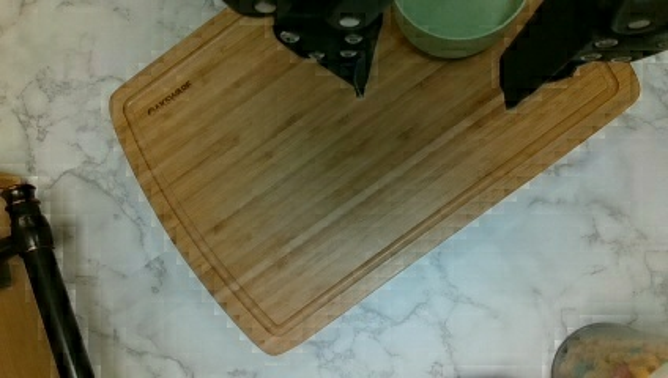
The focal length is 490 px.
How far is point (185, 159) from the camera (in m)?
0.444
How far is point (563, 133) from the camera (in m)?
0.412
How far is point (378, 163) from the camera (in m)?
0.426
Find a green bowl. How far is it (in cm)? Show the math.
Position in the image: (457, 22)
Edge pixels: (400, 29), (506, 29)
Size in the image = 506 - 400 = 106 px
Actual size ≈ 8.3 cm
Distance from the camera = focal length × actual size / size in the image = 490 × 8.3 / 106 = 38.4 cm
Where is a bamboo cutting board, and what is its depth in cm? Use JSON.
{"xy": [347, 181], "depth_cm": 42.7}
